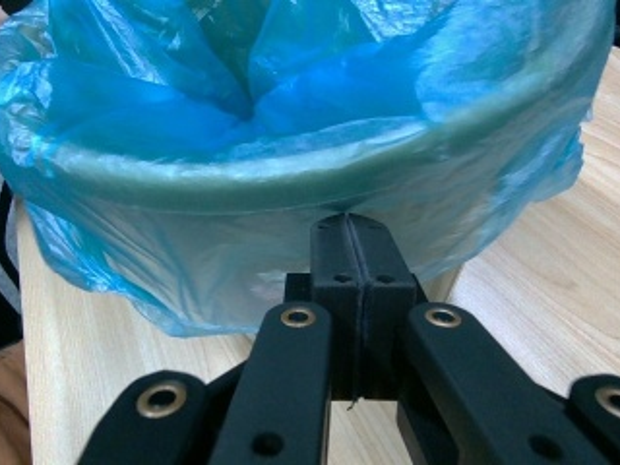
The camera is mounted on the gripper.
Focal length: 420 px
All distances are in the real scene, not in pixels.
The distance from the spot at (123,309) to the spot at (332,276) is 28 cm.
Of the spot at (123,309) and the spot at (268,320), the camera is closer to the spot at (268,320).
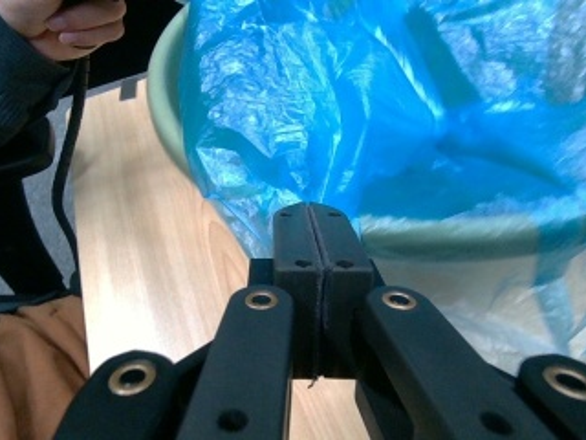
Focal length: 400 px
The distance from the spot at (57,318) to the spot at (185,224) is 15 cm.
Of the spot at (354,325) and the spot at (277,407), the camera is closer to the spot at (277,407).
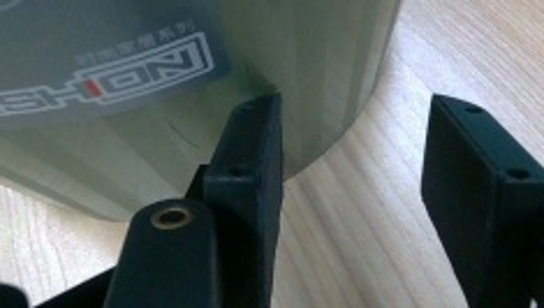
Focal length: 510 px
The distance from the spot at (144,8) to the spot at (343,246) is 9 cm.
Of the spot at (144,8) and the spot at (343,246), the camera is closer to the spot at (144,8).
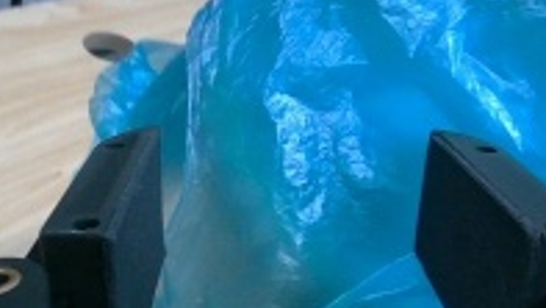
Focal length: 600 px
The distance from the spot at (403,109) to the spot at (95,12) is 48 cm.
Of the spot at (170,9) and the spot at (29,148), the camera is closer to the spot at (29,148).
